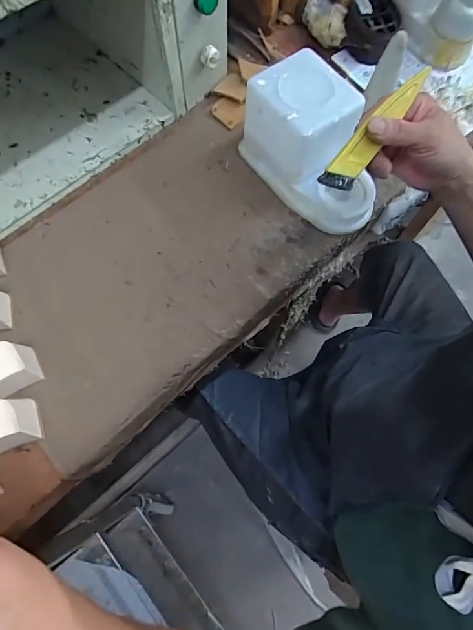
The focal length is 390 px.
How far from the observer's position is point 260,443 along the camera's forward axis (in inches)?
23.45

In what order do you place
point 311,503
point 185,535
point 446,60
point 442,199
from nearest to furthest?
point 442,199 → point 311,503 → point 446,60 → point 185,535

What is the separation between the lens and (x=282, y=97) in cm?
43.4

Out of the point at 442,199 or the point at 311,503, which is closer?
the point at 442,199

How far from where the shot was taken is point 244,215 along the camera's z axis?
523mm

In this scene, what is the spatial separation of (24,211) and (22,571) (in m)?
0.41

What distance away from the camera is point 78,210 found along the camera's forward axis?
52.1 centimetres

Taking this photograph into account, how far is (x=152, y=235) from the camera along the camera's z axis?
1.696 feet

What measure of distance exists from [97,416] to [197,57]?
46.7 centimetres

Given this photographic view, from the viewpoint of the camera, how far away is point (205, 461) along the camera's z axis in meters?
1.07

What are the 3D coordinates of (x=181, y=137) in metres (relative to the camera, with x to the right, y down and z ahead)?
(-0.080, -0.256, 0.558)

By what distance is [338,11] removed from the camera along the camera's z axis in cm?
55.6

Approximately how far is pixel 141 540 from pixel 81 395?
601 mm

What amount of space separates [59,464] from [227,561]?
29.37 inches

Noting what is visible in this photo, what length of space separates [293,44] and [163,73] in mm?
237

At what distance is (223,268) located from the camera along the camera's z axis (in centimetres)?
49.7

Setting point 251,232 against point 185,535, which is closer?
point 251,232

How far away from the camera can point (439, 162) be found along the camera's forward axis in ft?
1.22

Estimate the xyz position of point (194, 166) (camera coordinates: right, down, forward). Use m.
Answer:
(-0.059, -0.210, 0.548)

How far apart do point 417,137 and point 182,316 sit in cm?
31.1

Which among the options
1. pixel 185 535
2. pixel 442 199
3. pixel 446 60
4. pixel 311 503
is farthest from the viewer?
pixel 185 535

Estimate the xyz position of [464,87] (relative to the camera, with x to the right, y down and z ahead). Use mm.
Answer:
(342, -342, 581)

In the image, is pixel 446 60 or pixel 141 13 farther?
pixel 446 60
